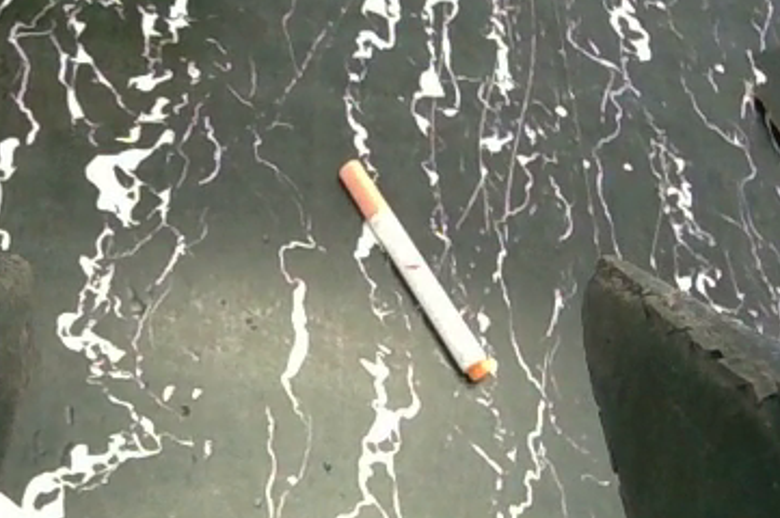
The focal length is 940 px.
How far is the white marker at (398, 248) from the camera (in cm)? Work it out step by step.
Real span ≈ 12.4 cm
Opposite edges: (343, 166), (485, 378)
Apparent span = √((485 − 343)² + (378 − 166)²) = 255 px
Distance = focal length × real span ÷ apparent span = 940 × 12.4 ÷ 255 = 45.7 cm
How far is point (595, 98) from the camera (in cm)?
55.7
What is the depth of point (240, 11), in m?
0.520
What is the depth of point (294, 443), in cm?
39.3
